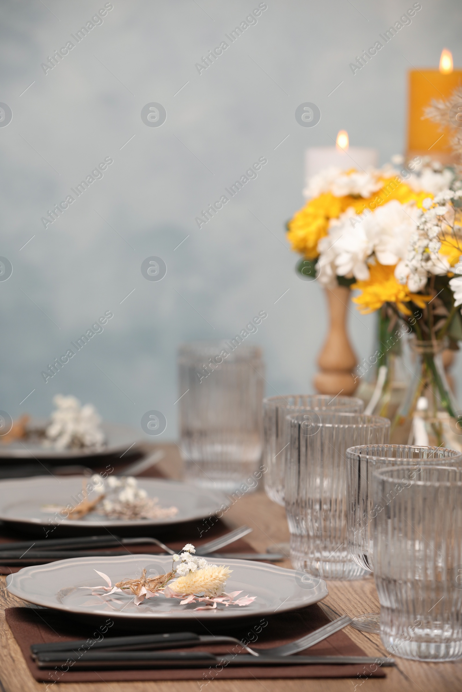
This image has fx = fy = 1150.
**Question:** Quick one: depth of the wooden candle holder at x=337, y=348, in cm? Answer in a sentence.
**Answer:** The camera sees the wooden candle holder at x=337, y=348 at a depth of 148.1cm.

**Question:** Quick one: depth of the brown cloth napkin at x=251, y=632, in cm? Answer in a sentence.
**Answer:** The camera sees the brown cloth napkin at x=251, y=632 at a depth of 82.4cm.

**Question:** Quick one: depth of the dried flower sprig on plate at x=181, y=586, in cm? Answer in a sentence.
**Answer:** The camera sees the dried flower sprig on plate at x=181, y=586 at a depth of 83.7cm.

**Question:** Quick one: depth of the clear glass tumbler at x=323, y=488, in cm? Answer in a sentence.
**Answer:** The camera sees the clear glass tumbler at x=323, y=488 at a depth of 93.6cm.

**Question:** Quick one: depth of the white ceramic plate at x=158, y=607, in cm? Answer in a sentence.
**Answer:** The camera sees the white ceramic plate at x=158, y=607 at a depth of 83.0cm.

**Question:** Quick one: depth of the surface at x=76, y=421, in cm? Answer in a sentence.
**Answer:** The camera sees the surface at x=76, y=421 at a depth of 147.5cm.

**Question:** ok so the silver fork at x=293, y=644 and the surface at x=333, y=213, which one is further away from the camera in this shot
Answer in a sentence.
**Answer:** Comparing the silver fork at x=293, y=644 with the surface at x=333, y=213, the object at greater depth is the surface at x=333, y=213.

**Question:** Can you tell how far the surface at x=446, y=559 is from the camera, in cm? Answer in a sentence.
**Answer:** Seen from the camera, the surface at x=446, y=559 lies at a depth of 75.4cm.

